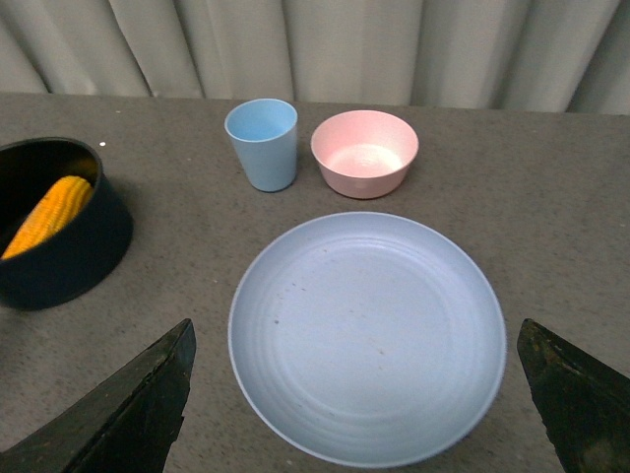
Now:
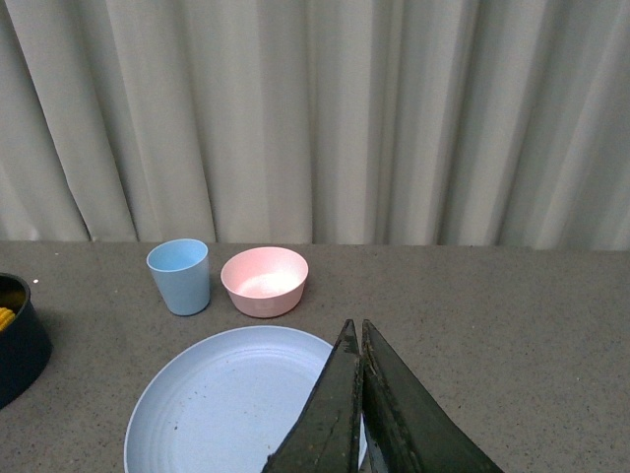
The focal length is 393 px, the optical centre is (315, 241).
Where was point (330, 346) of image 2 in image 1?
[447, 240]
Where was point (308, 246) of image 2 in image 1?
[406, 109]
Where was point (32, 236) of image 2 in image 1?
[89, 90]
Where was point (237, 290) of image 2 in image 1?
[328, 162]
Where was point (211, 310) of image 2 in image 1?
[298, 187]
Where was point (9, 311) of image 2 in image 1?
[83, 181]
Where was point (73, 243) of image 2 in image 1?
[133, 99]
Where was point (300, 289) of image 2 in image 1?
[407, 167]
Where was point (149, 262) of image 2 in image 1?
[228, 129]
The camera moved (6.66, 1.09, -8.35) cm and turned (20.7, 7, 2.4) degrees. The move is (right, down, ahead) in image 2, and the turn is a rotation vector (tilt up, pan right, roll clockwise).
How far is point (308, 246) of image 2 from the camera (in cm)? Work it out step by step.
Match in image 1: (406, 109)
Lens distortion: small
Corrected for the turn = (406, 109) rotated by (-20.7, -7, -2.4) degrees = (350, 254)
Parallax in x = 350 − 308 = 42 px
Pixels from centre = 350 − 315 = 35 px
Depth = (focal length × move right − pixels from centre × move ahead) / parallax = (393 × 6.66 − 35 × (-8.35)) / 42 = (2617.38 − (-292.25)) / 42 = 2909.63 / 42 = 69.3 cm
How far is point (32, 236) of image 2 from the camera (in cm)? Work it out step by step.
Match in image 1: (89, 90)
Lens distortion: small
Corrected for the turn = (89, 90) rotated by (-20.7, -7, -2.4) degrees = (35, 244)
Parallax in y = 244 − 236 = 8 px, too small to triangulate
Depth by eye ≈ 71.2 cm
